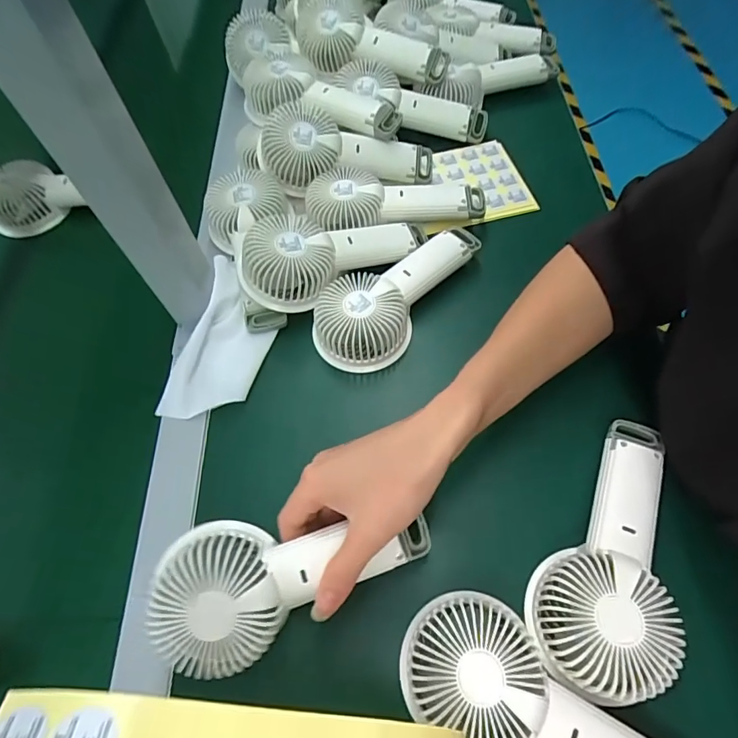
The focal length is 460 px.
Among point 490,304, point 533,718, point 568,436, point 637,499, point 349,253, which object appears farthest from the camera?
point 490,304

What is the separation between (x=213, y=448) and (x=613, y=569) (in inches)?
12.17

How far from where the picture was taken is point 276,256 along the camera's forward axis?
398 millimetres

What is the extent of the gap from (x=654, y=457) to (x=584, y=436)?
0.185ft

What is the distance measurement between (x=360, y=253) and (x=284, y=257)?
75 mm

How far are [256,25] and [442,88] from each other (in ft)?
0.80

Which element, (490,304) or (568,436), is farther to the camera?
(490,304)

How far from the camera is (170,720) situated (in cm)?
19.0

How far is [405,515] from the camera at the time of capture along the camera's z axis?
0.923 ft

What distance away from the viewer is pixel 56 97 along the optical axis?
25.3 cm

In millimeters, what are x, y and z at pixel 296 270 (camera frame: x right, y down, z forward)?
(-64, -86, 404)

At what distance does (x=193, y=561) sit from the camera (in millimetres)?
286

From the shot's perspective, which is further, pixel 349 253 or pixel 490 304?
pixel 490 304

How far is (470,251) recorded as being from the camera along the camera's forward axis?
43.7cm

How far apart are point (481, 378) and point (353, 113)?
34.1 cm

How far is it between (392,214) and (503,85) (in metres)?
0.25

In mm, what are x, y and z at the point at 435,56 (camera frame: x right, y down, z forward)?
(73, -346, 510)

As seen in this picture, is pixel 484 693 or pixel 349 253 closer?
pixel 484 693

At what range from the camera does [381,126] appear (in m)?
0.48

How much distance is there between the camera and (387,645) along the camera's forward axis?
0.34 m

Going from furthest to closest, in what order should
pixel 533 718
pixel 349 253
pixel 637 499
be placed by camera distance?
1. pixel 349 253
2. pixel 637 499
3. pixel 533 718

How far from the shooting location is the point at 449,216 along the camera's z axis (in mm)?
465

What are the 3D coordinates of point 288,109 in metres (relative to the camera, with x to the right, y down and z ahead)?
(-0.082, -0.266, 0.472)
